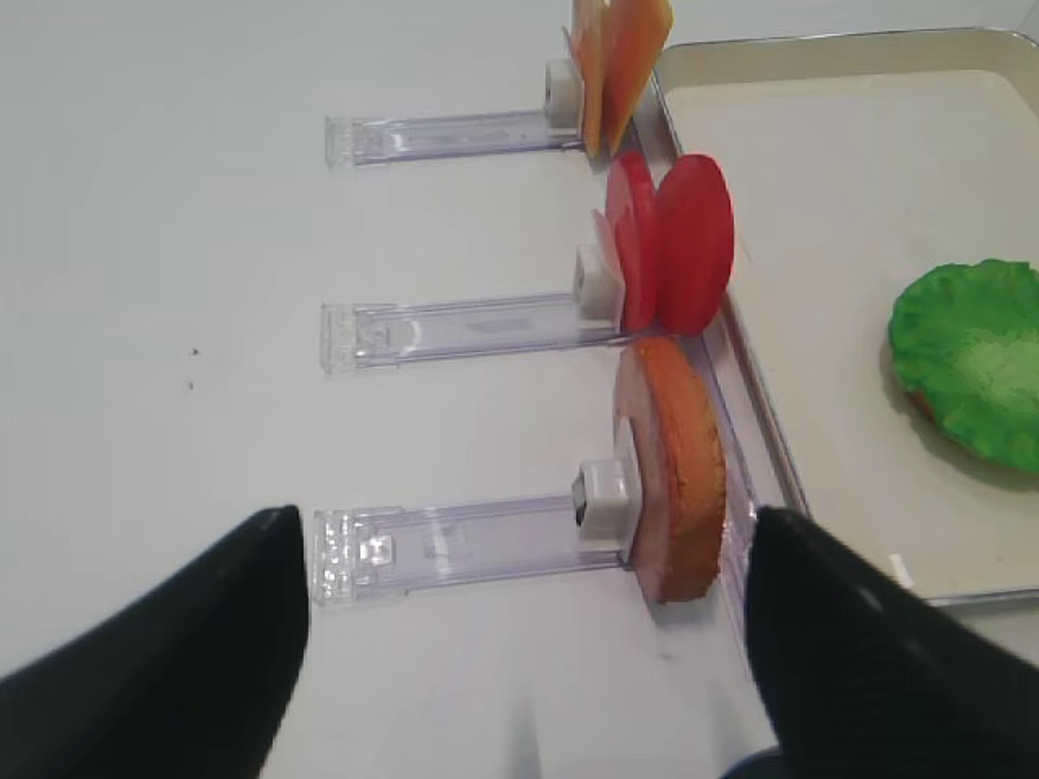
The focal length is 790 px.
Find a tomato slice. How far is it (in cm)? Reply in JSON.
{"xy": [633, 219], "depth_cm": 34.0}
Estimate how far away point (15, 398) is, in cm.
37.4
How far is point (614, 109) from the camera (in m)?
0.444
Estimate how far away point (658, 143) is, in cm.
47.3
